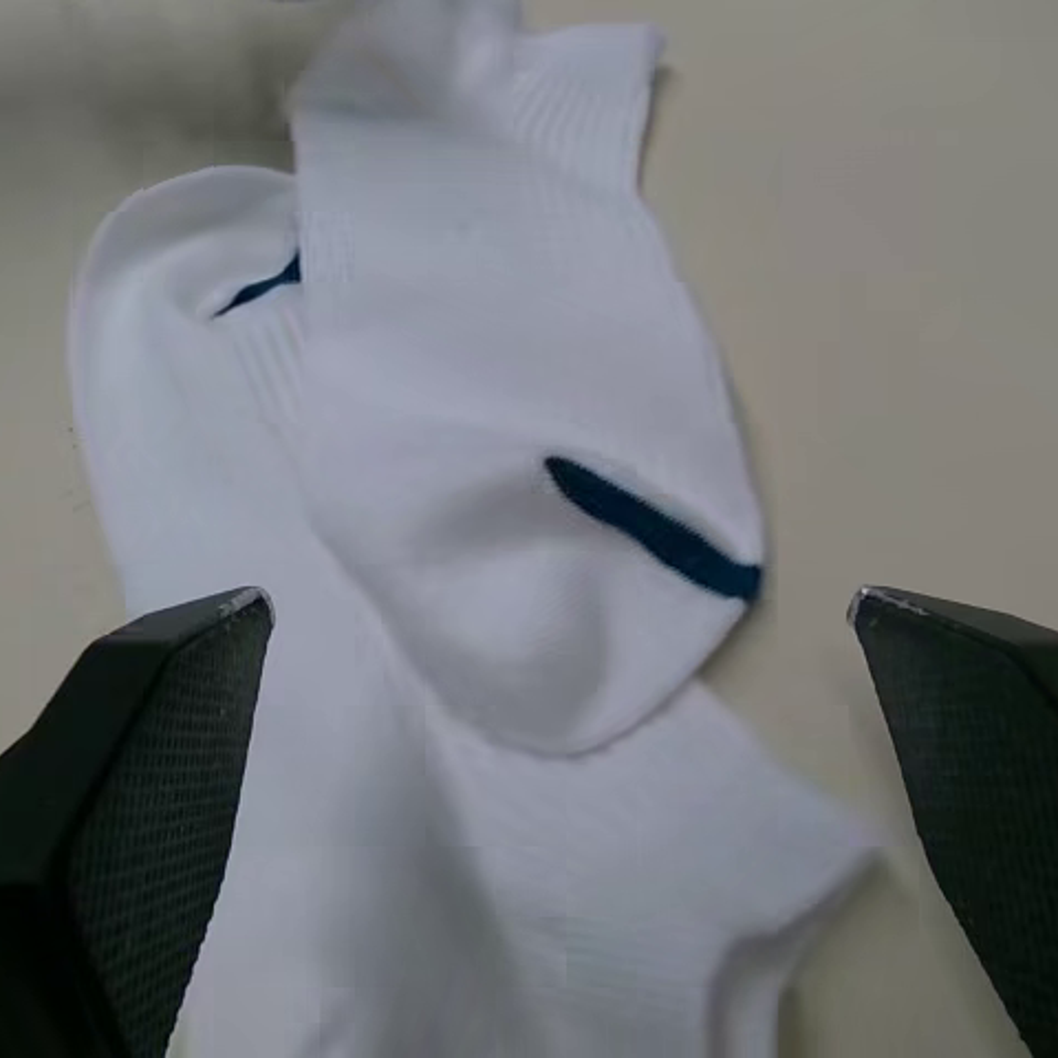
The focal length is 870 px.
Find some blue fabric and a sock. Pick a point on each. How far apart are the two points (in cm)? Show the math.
Blue fabric: at (611, 505), depth: about 14.8 cm
Sock: at (527, 479), depth: about 14.7 cm
Offset across the image: about 1.5 cm
Depth offset = 14.8 - 14.7 = 0.1 cm
Distance = sqrt(offset across the image^2 + depth offset^2) = sqrt(1.5^2 + 0.1^2) = 1.5 cm
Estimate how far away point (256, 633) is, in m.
0.10
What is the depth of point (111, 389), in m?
0.19
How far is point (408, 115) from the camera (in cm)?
22.6
